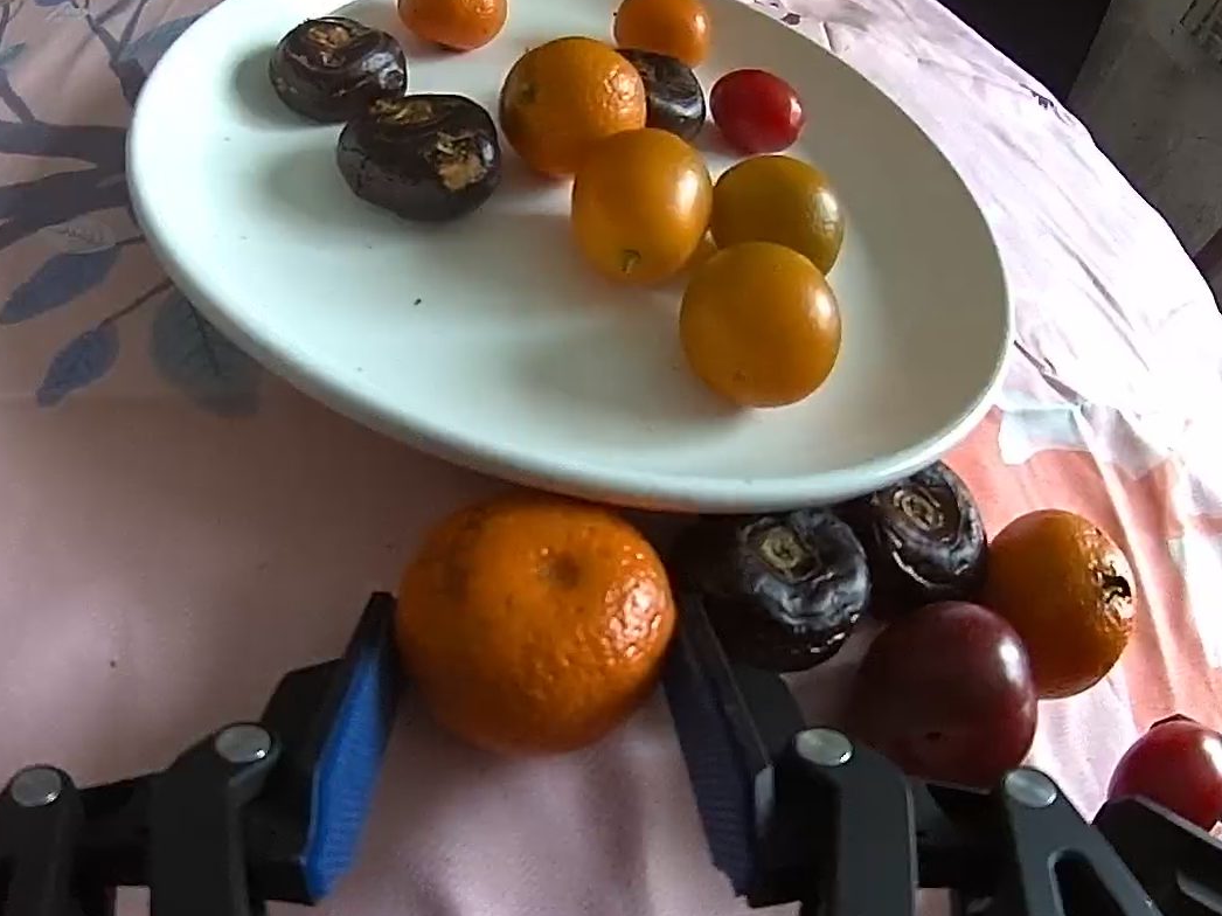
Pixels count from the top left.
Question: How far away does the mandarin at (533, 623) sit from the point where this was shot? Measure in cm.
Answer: 9.9 cm

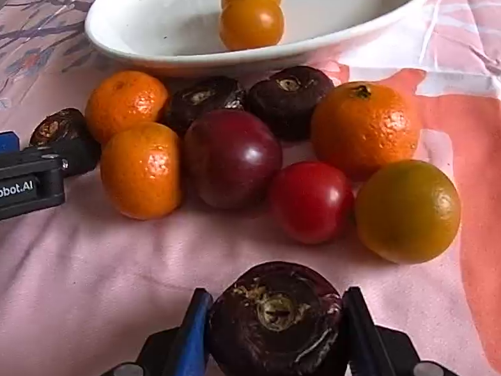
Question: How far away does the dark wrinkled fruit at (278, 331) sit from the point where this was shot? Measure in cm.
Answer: 10.3 cm

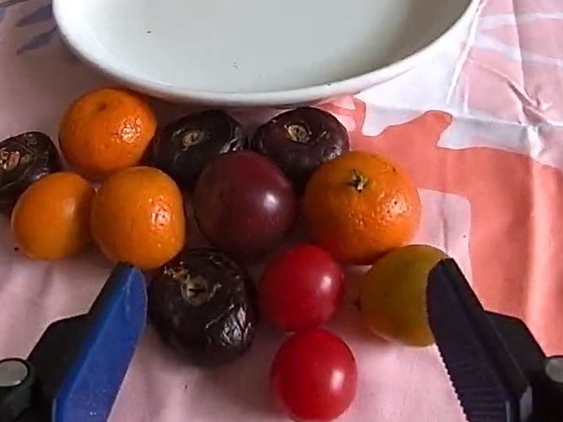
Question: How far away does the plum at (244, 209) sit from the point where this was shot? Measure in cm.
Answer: 18.1 cm

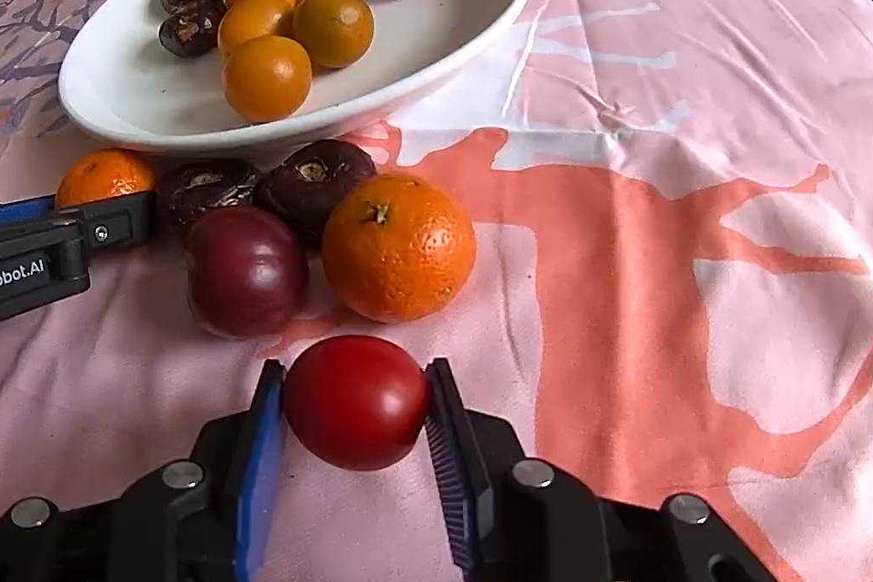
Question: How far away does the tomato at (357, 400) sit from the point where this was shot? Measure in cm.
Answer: 10.4 cm

